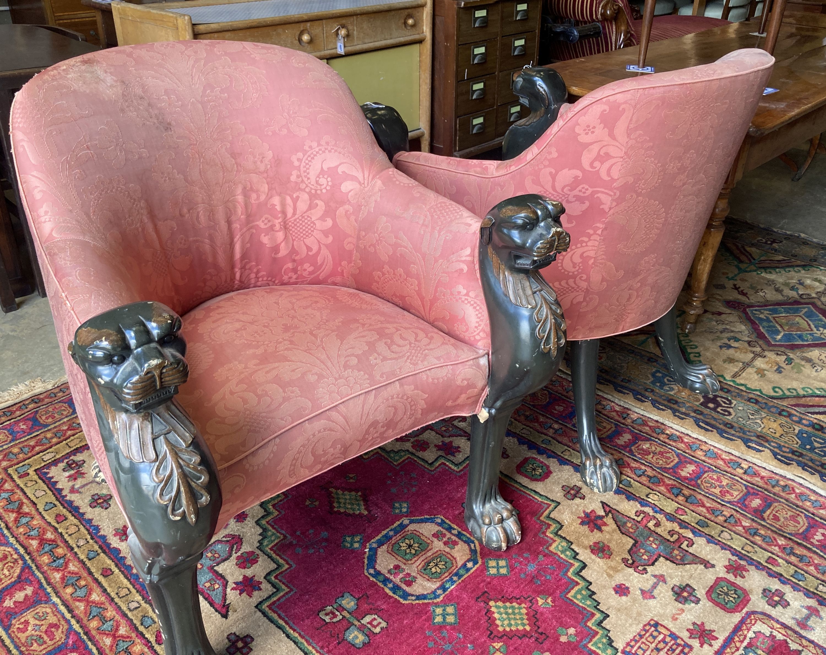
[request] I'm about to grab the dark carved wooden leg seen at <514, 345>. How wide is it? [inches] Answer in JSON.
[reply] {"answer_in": 4.7}
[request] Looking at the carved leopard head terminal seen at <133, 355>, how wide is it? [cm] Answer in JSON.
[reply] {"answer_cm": 15.0}
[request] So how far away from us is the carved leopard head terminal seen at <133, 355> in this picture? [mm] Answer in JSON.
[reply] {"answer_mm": 1388}
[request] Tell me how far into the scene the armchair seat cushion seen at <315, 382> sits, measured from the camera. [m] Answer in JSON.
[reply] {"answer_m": 1.672}
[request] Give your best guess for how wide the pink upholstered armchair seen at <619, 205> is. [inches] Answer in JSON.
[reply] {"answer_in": 28.8}
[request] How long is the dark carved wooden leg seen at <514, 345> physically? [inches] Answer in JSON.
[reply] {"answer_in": 23.1}
